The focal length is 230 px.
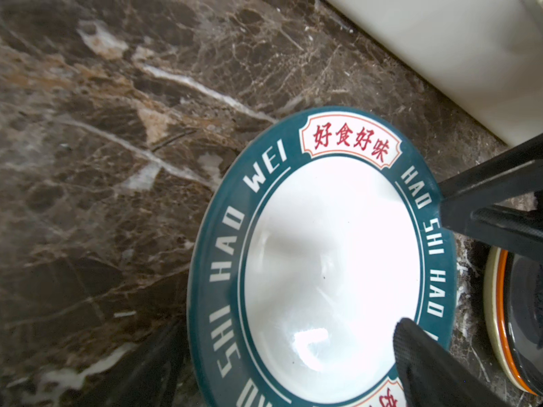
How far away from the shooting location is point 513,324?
0.17 m

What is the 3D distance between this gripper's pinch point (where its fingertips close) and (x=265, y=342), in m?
0.02

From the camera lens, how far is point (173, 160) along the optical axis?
4.29 inches

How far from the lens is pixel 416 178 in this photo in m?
0.15

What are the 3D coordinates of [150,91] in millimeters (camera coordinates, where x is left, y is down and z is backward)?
(54, -47, -108)

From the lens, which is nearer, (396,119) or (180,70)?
(180,70)

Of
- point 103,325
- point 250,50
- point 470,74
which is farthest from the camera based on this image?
point 470,74

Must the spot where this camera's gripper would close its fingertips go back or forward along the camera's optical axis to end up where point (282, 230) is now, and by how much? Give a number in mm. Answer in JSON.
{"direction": "forward", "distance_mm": 25}

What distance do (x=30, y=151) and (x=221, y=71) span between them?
8.4cm

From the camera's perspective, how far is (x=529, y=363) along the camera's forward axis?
0.577 feet

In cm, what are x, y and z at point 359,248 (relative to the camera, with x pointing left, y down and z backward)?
(-5.5, 2.6, -13.9)

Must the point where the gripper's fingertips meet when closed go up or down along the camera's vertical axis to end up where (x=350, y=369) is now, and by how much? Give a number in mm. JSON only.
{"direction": "down", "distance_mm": 38}

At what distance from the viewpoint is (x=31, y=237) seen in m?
0.09

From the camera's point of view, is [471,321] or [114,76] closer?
[114,76]

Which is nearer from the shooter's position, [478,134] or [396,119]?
[396,119]

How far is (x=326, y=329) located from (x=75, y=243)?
0.401 ft

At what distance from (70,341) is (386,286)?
0.16 m

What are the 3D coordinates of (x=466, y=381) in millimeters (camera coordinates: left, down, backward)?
(-54, 46, -59)

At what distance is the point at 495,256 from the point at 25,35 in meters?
0.32

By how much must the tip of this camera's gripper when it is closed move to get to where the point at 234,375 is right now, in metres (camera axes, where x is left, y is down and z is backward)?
(0.022, 0.017, -0.004)

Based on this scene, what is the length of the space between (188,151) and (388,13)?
0.483 feet

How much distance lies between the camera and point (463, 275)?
0.637ft

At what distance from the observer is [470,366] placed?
0.19 meters

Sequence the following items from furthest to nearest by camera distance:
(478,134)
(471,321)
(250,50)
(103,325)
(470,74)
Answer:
(478,134) → (471,321) → (470,74) → (250,50) → (103,325)

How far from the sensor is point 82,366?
9.1cm

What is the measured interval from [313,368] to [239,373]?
4.3cm

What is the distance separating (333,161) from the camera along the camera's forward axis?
0.13 metres
